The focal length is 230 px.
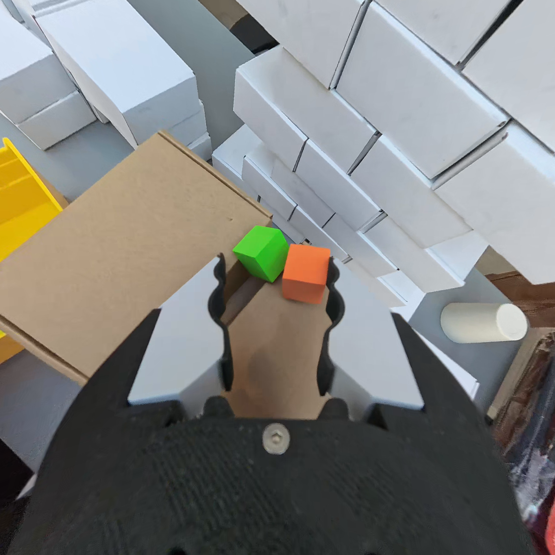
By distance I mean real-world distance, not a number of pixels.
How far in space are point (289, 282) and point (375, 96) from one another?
0.15 meters

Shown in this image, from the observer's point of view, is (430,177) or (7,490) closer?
(430,177)

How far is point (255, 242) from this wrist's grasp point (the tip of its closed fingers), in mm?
17

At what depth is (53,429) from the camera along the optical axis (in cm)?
32.1

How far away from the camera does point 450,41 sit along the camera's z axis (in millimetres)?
128

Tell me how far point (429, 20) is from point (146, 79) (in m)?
0.30

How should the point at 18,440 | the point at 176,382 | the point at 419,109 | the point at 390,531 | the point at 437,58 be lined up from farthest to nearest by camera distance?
the point at 18,440
the point at 419,109
the point at 437,58
the point at 176,382
the point at 390,531

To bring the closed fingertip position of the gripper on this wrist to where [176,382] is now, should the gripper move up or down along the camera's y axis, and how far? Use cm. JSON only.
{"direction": "down", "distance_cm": 4.4}

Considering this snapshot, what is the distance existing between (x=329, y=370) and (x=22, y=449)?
0.47 m

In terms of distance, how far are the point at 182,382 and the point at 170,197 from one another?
0.442 feet

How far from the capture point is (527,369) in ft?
1.43

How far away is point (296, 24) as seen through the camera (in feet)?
0.55

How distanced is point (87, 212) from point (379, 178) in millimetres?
227

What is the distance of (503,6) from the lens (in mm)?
109

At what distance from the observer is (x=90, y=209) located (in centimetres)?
14.7

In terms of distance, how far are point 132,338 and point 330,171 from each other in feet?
0.78

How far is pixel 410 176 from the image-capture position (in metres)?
0.19

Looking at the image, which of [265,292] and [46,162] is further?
[46,162]

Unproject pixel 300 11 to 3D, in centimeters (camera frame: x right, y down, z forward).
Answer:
(1.6, -18.3, 16.0)

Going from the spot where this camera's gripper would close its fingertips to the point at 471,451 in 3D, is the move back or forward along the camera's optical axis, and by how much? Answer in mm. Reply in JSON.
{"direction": "back", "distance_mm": 101}

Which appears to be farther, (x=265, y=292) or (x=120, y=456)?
(x=265, y=292)

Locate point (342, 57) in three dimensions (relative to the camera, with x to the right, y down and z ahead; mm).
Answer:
(46, -154, 163)

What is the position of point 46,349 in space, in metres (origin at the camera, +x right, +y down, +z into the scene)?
(-0.128, 0.040, 0.129)

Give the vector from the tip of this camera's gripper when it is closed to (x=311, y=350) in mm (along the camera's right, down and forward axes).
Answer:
(23, 64, 4)

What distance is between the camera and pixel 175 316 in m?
0.09

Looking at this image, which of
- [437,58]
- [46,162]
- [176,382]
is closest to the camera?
[176,382]

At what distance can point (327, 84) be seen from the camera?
0.18m
